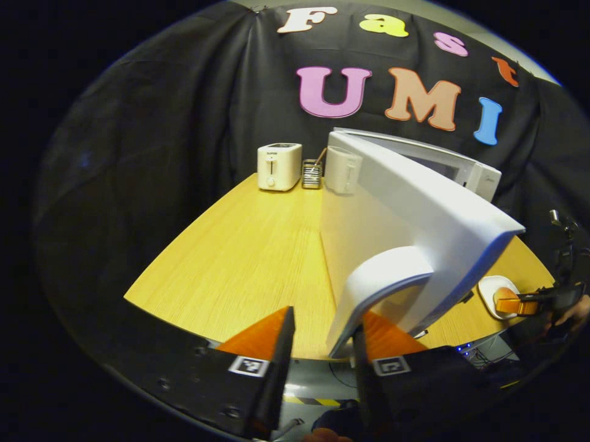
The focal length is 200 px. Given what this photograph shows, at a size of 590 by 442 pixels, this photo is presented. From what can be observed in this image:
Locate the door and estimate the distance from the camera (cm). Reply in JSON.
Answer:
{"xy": [421, 215], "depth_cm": 8.3}

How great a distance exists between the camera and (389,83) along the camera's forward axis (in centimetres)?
52.4

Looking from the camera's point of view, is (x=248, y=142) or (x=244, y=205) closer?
(x=244, y=205)

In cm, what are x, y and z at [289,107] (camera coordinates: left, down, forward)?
(4.3, -53.7, 69.7)

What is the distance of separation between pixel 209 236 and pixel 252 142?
1.868 ft

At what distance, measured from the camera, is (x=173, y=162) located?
1.817 ft

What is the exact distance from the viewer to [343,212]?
22.5 centimetres

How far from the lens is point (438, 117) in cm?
54.1

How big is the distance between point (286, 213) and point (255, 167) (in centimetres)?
44.6

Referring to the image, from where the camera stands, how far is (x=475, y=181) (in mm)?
269

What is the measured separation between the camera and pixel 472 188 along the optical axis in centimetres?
28.1

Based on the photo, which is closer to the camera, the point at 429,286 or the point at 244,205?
the point at 429,286

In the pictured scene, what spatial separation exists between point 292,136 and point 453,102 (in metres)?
0.74

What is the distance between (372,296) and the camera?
7.8cm

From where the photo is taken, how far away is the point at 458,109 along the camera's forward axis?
47.8 cm

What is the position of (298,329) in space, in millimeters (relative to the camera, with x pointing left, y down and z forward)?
(1, 153, 211)

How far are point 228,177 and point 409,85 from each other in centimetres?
89.5

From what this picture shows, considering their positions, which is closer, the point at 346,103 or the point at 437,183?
the point at 437,183
